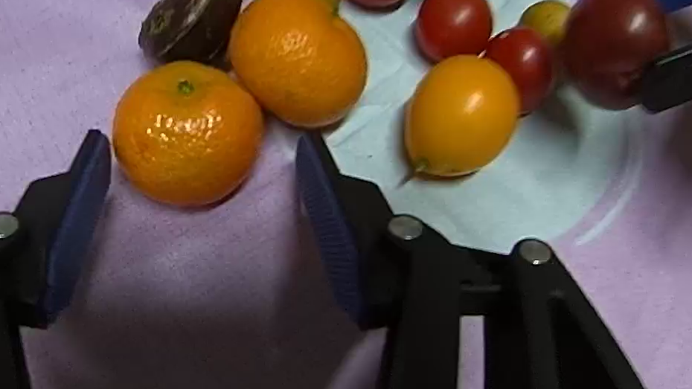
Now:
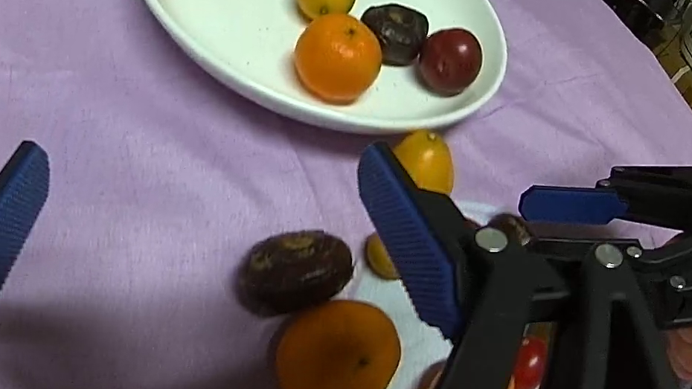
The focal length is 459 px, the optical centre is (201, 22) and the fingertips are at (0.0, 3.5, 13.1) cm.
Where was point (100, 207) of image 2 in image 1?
out of view
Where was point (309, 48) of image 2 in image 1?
out of view
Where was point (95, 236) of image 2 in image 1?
out of view
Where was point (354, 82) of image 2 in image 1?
out of view
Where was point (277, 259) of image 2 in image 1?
[163, 17]
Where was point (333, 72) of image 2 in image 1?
out of view
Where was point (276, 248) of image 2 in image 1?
[159, 8]
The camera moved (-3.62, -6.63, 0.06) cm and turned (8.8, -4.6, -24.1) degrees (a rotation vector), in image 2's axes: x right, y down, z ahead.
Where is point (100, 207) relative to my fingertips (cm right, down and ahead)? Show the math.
Same point in image 1: out of view, so can't triangulate
Depth: about 17.3 cm
Right of the camera: about -4.1 cm
Down from the camera: about 7.6 cm
Offset = (right, down, depth) - fingertips = (-4.1, 7.6, 17.3) - (0.0, 3.5, 13.1) = (-4.1, 4.1, 4.2) cm
Would the fingertips close on that exact spot? no
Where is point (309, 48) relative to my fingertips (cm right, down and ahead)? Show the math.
Same point in image 1: out of view, so can't triangulate
Depth: about 21.9 cm
Right of the camera = (x - centre x) * depth / focal length = (309 - 201) * 21.9 / 459 = 5.2 cm
Down from the camera = (y - centre y) * depth / focal length = (48 - 22) * 21.9 / 459 = 1.2 cm
Offset = (right, down, depth) - fingertips = (5.2, 1.2, 21.9) - (0.0, 3.5, 13.1) = (5.2, -2.3, 8.8) cm
Would the fingertips close on that exact spot? no
